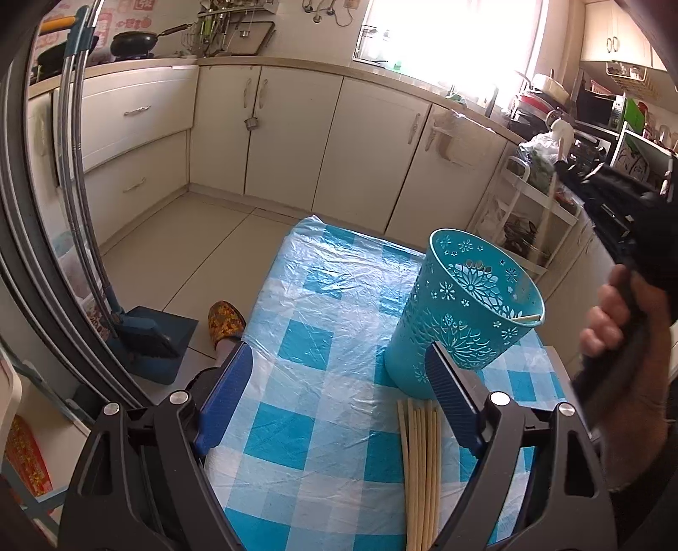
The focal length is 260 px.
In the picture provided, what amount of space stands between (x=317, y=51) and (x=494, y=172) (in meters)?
1.206

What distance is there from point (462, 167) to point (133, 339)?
4.188 feet

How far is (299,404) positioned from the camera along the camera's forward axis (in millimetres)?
233

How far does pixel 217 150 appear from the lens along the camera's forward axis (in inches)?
43.22

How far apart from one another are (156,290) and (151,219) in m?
0.501

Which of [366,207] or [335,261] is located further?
[366,207]

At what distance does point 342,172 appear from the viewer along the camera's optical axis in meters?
1.093

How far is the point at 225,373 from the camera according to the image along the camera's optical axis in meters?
0.089

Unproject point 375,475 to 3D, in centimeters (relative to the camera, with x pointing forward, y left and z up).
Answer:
(19.0, -3.6, -18.8)

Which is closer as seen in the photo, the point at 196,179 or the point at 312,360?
the point at 312,360

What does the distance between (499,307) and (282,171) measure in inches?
43.85

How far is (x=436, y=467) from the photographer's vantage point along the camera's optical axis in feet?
0.654

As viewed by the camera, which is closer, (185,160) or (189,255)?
(189,255)

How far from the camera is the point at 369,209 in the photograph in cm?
118.5

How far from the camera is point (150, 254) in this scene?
0.880m

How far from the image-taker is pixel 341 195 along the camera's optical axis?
3.826 feet

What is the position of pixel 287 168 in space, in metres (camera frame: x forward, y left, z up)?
(1.123, 0.227, 0.493)
